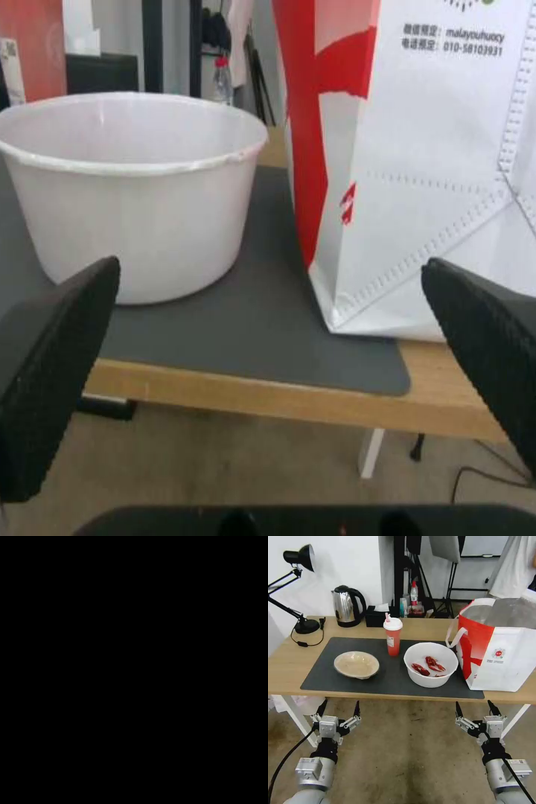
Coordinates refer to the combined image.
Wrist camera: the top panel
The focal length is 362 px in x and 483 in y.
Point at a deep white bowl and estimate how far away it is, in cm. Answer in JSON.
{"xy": [128, 185], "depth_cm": 26.4}
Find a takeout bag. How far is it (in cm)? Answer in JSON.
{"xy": [447, 165], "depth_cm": 27.1}
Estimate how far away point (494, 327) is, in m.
0.09
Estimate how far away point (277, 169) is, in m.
0.63
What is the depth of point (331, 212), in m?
0.30
